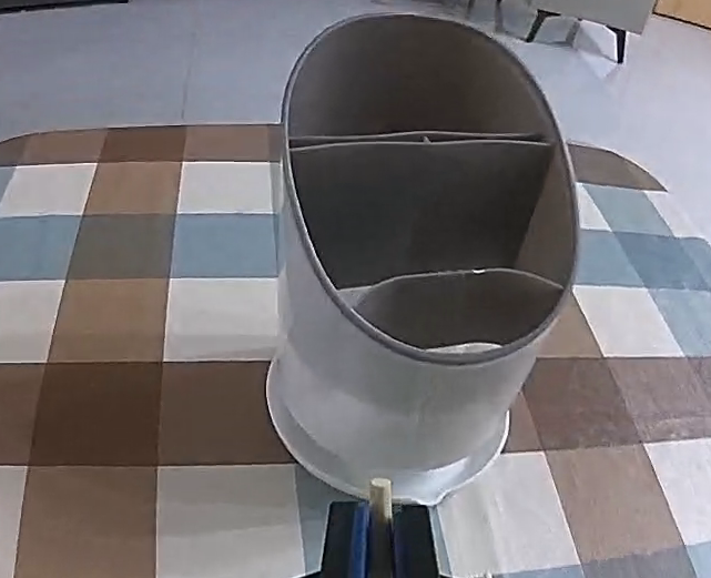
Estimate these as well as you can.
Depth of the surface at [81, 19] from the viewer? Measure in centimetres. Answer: 153.7 centimetres or so.
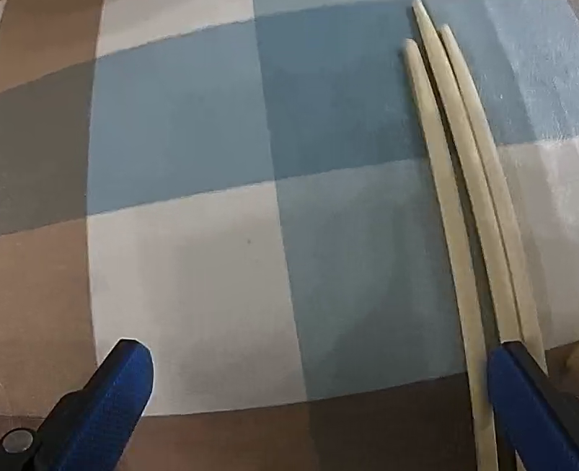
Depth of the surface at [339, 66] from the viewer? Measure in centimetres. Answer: 13.6 centimetres or so.
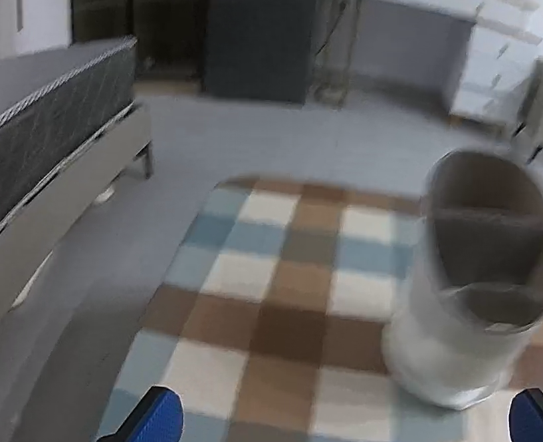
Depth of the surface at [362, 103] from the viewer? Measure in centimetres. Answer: 198.9 centimetres or so.
